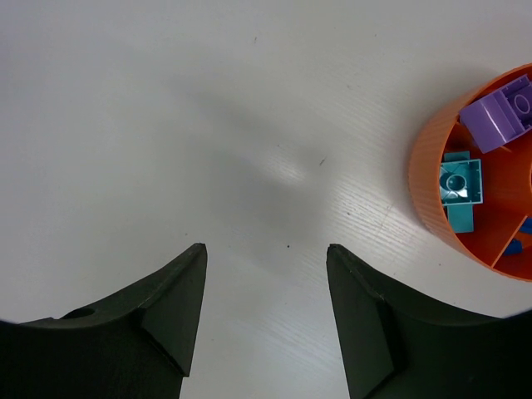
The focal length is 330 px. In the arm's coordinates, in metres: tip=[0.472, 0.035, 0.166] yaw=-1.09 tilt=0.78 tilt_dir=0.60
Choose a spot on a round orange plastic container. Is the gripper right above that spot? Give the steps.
Round orange plastic container: at (507, 165)
Going straight down, the gripper lands at: (288, 210)
Offset right in the image: about 0.150 m
Offset up in the image: about 0.040 m
Image right, in the arm's axes = (cos(yaw), sin(yaw)) = (cos(-1.09), sin(-1.09)) = (0.462, -0.887)
Image up, in the arm's axes = (-sin(yaw), cos(yaw)) = (0.887, 0.462)
Move = offset right * image right + offset up * image up = 0.150 * (0.462, -0.887) + 0.040 * (0.887, 0.462) = (0.105, -0.115) m
Target = tip + move = (0.472, 0.035) + (0.105, -0.115) = (0.577, -0.080) m
Distance to move = sqrt(0.105^2 + (-0.115)^2) = 0.156 m
Lined up (within 0.02 m)? 0.156 >= 0.02, so no
